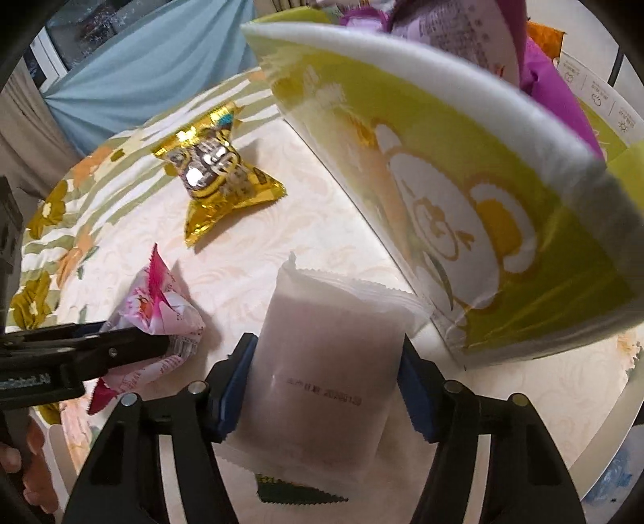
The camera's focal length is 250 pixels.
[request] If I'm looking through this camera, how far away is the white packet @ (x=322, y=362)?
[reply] 92 mm.
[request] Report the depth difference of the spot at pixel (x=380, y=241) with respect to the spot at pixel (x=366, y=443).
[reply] 65 mm more distance.
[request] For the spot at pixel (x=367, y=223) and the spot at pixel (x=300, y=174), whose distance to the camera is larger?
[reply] The more distant is the spot at pixel (x=300, y=174).
